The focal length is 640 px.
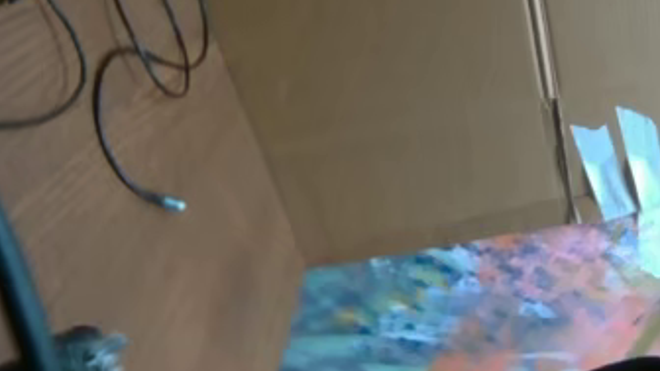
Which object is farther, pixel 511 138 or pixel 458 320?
pixel 458 320

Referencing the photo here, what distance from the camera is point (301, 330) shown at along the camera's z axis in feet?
3.881

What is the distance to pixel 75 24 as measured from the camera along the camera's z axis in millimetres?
612

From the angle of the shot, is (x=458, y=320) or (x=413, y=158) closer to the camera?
(x=413, y=158)

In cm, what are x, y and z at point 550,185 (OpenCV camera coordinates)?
(34.1, 0.1, 95.2)

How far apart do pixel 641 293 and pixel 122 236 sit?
844 millimetres

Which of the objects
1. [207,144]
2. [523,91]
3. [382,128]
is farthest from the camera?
[382,128]

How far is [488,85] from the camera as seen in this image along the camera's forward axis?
2.888 ft

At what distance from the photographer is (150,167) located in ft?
2.256

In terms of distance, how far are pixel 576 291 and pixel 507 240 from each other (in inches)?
6.49

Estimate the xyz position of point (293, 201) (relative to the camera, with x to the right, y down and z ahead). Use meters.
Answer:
(-0.053, 0.023, 1.028)

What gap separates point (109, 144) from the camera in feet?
2.064

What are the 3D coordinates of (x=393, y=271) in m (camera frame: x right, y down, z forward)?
(0.111, 0.145, 1.088)

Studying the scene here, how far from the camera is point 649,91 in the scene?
0.852 meters

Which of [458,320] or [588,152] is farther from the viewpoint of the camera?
[458,320]

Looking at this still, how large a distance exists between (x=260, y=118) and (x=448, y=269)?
1.315 ft

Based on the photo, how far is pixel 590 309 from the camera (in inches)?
42.22

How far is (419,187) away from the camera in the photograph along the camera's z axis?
98.4 cm

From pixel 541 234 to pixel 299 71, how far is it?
46.1 centimetres

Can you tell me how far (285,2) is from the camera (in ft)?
2.826

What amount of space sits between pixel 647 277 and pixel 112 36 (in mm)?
885

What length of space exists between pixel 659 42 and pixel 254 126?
59.0 centimetres

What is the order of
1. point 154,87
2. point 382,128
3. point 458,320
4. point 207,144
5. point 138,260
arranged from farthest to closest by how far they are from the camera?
point 458,320 > point 382,128 > point 207,144 > point 154,87 > point 138,260
